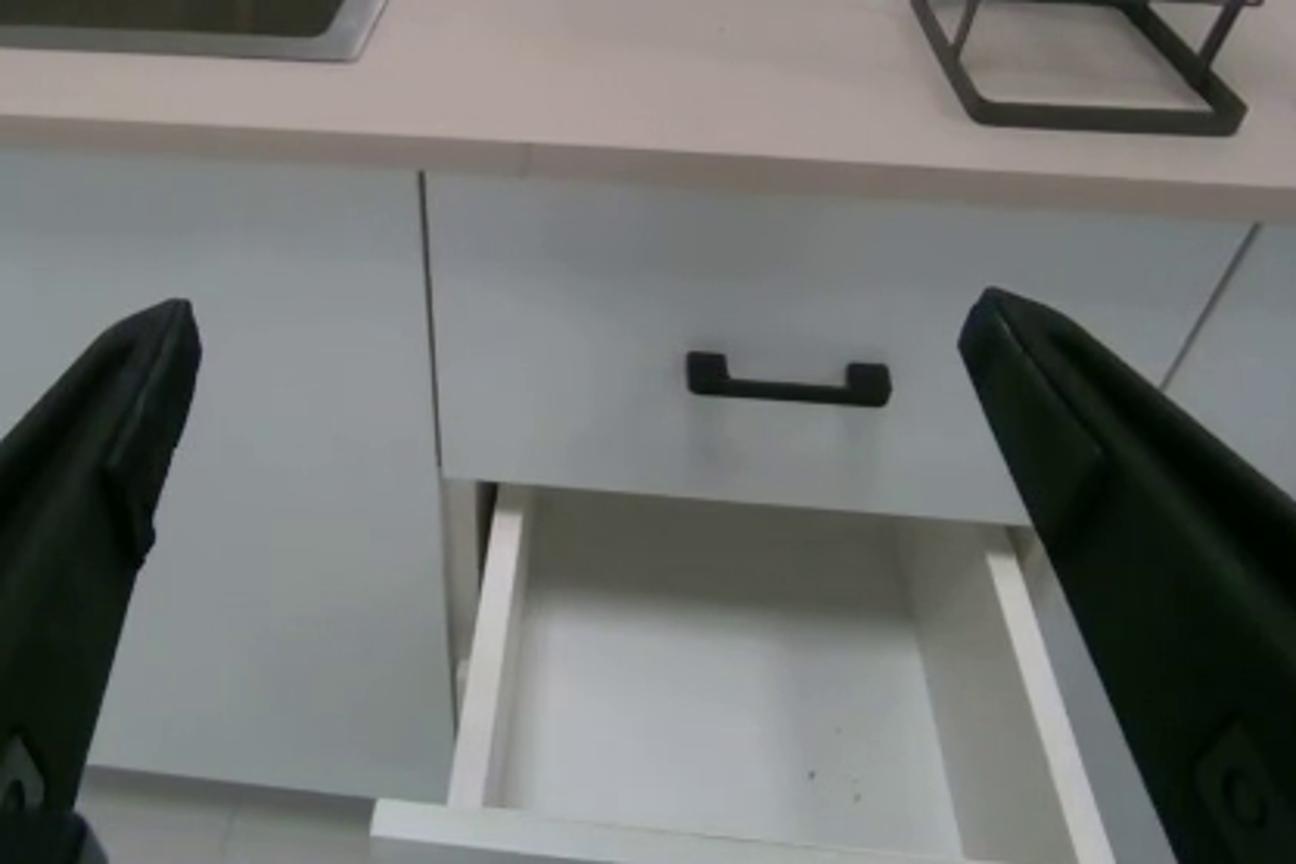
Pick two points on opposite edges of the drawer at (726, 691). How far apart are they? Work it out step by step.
Real size: about 31.7 cm
Edge pixels: (470, 670), (1065, 719)
Size in the image = sqrt((1065 - 470)^2 + (719 - 670)^2) = 597 px
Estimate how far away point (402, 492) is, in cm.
60.4
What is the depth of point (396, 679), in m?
0.733
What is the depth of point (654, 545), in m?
0.764
